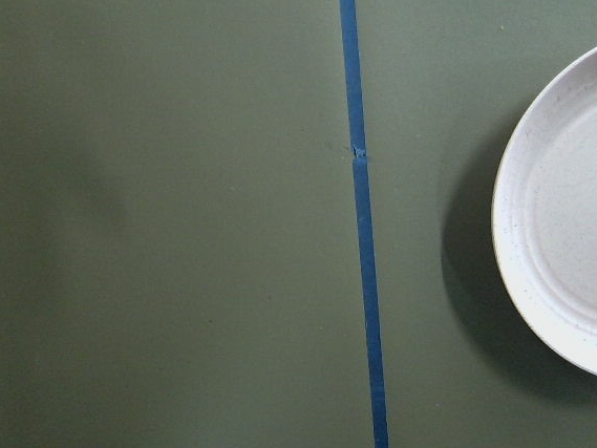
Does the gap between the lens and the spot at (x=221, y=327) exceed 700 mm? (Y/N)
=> N
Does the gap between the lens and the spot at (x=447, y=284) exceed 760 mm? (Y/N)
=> N
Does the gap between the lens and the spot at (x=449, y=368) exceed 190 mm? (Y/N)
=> Y
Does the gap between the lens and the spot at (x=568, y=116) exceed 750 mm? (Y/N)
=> N
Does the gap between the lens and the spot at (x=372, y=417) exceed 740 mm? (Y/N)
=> N
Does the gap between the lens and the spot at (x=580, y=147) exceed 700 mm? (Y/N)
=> N
